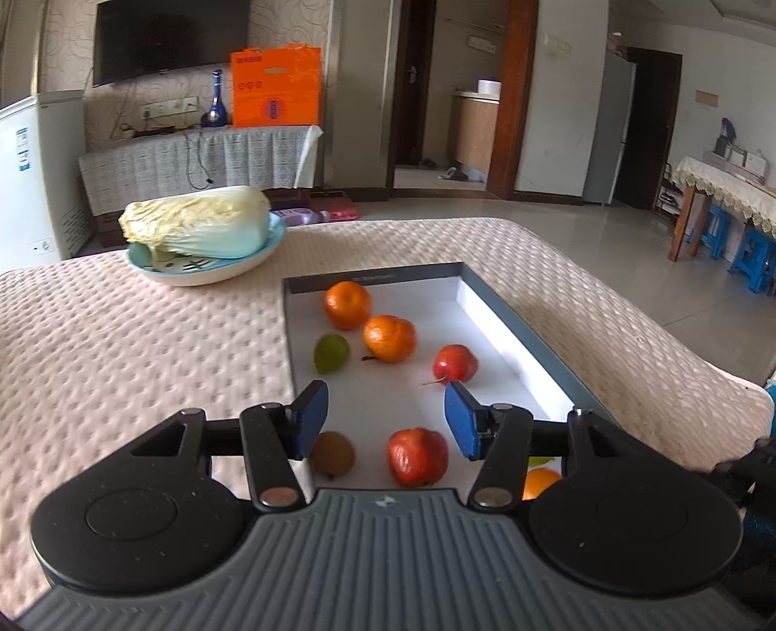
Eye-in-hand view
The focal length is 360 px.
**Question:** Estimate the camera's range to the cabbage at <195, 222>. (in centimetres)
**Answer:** 35.3

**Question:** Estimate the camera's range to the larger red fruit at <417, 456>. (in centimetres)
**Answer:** 17.3

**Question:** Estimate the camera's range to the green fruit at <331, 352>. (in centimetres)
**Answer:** 25.2

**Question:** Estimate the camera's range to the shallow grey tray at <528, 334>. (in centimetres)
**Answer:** 25.6

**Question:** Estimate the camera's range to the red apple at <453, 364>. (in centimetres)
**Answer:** 24.2

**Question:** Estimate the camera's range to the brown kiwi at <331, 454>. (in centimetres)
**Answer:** 18.4

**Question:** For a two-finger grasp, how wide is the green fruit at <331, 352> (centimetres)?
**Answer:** 2.7

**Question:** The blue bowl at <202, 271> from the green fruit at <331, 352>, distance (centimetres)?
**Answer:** 17.2

